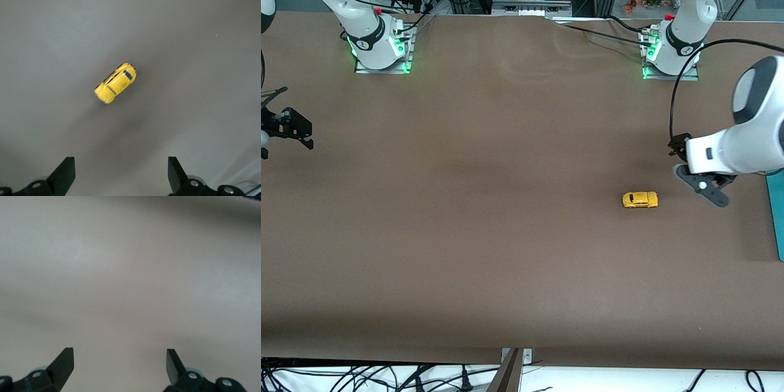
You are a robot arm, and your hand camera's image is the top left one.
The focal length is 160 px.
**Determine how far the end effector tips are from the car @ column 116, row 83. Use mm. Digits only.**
207

